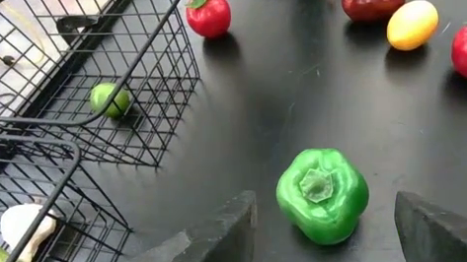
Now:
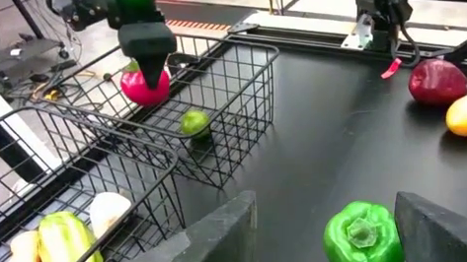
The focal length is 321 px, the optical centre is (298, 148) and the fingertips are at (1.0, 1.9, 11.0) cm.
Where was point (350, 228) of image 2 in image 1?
[303, 184]
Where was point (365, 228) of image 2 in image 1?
[319, 179]
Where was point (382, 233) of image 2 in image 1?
[339, 181]
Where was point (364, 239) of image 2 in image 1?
[321, 192]
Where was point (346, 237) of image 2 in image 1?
[300, 194]
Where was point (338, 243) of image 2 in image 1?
[293, 203]
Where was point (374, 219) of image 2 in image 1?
[327, 166]
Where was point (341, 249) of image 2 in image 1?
[297, 209]
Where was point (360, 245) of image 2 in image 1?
[318, 199]
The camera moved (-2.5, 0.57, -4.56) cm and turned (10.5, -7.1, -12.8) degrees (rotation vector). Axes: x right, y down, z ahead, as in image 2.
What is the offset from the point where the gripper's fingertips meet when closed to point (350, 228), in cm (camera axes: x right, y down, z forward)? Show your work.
In image 1: (303, 184)
Lens distortion: small
Corrected for the turn = (303, 184) rotated by (-10.5, 7.1, 12.8) degrees = (329, 250)
Parallax in y = 250 − 228 = 22 px
Pixels from centre = 250 − 148 = 102 px
Depth = (focal length × move down − pixels from centre × move ahead) ÷ parallax = (321 × 0.57 − 102 × (-4.56)) ÷ 22 = (182.97 − (-465.12)) ÷ 22 = 648.09 ÷ 22 = 29.5 cm
Right of the camera = (x − centre x) × depth ÷ focal length = (350 − 298) × 29.5 ÷ 321 = 4.8 cm
Down from the camera = (y − centre y) × depth ÷ focal length = (228 − 148) × 29.5 ÷ 321 = 7.4 cm
From the fingertips = (right, down, depth) − fingertips = (4.8, 7.4, 29.5) − (1.0, 1.9, 11.0) = (3.8, 5.5, 18.5) cm
If I closed now, would that point be between the fingertips? no
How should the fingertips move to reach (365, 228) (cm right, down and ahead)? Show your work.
In image 1: (319, 179)
Lens distortion: small
Corrected for the turn = (319, 179) rotated by (-10.5, 7.1, 12.8) degrees = (346, 249)
Parallax in y = 249 − 228 = 21 px
Pixels from centre = 249 − 148 = 101 px
Depth = (focal length × move down − pixels from centre × move ahead) ÷ parallax = (321 × 0.57 − 101 × (-4.56)) ÷ 21 = (182.97 − (-460.56)) ÷ 21 = 643.53 ÷ 21 = 30.6 cm
Right of the camera = (x − centre x) × depth ÷ focal length = (365 − 298) × 30.6 ÷ 321 = 6.4 cm
Down from the camera = (y − centre y) × depth ÷ focal length = (228 − 148) × 30.6 ÷ 321 = 7.6 cm
From the fingertips = (right, down, depth) − fingertips = (6.4, 7.6, 30.6) − (1.0, 1.9, 11.0) = (5.4, 5.7, 19.6) cm
If I closed now, would that point be between the fingertips? no
